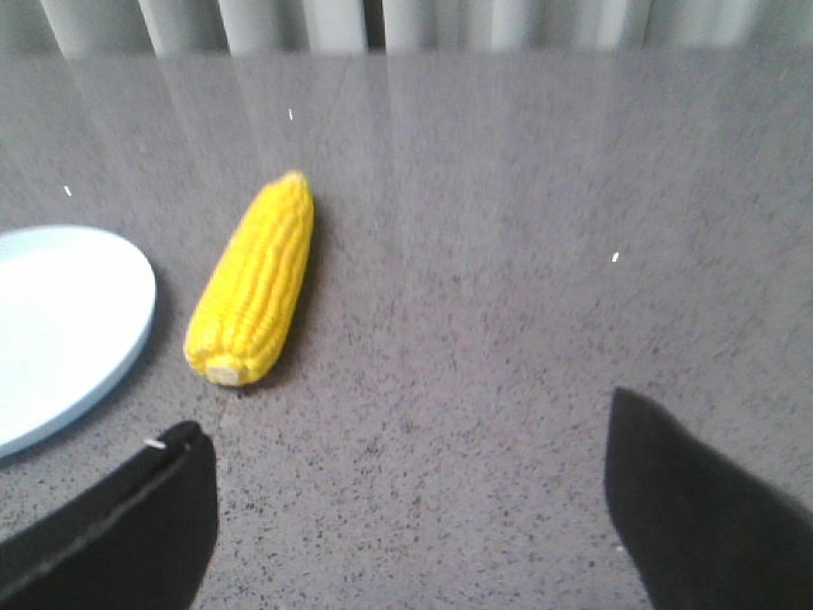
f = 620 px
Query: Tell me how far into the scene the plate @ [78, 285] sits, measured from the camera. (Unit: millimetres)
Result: About 418mm
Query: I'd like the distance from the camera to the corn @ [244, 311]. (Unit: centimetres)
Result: About 33.6cm
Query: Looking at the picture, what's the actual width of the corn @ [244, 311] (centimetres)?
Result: About 5.0cm
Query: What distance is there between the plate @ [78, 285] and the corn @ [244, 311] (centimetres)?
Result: About 15.5cm
